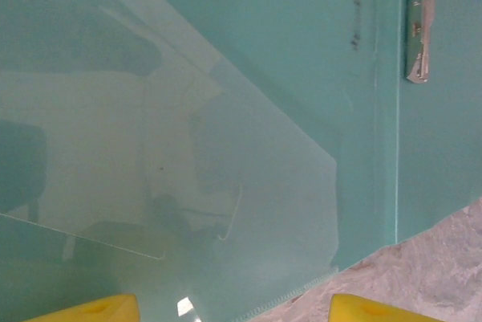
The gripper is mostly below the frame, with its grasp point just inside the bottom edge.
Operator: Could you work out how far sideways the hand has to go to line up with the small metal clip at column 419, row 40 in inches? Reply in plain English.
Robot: The side offset from the fingertips to the small metal clip at column 419, row 40 works out to 4 inches to the right.
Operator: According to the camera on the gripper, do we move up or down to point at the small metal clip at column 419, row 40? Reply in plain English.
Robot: In the wrist camera image, pointing straight at the small metal clip at column 419, row 40 requires the gripper to move up.
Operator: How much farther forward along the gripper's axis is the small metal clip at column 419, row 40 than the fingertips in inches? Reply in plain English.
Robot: Looking down the gripper's axis, the fingertips are behind the small metal clip at column 419, row 40 by 6 inches.
